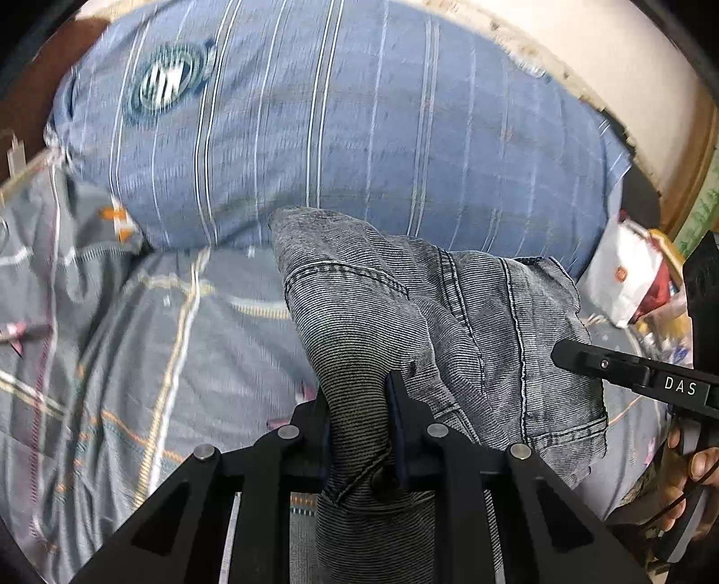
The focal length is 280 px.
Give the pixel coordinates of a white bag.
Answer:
(629, 279)

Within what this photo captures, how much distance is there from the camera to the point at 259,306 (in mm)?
281

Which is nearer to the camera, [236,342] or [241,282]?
[236,342]

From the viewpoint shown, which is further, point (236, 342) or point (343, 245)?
point (236, 342)

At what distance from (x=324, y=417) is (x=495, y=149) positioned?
46.4 centimetres

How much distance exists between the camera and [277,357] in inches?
9.54

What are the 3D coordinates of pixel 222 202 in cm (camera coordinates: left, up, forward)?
(17.9, 14.0, 31.7)

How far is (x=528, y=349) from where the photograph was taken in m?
0.145

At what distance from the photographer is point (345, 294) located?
0.121 meters

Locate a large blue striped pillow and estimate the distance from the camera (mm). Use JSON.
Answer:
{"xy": [336, 134], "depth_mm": 309}

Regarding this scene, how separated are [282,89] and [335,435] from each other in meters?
0.381

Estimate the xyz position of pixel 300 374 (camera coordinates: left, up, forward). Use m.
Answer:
(0.050, -0.059, 0.234)

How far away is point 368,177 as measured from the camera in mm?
346

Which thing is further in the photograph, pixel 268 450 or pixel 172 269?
pixel 172 269

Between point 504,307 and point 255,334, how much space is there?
0.711 feet

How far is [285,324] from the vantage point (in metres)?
0.269

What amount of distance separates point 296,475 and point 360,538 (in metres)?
0.041

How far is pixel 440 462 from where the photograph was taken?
6.4 cm

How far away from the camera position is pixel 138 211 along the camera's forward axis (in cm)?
28.4
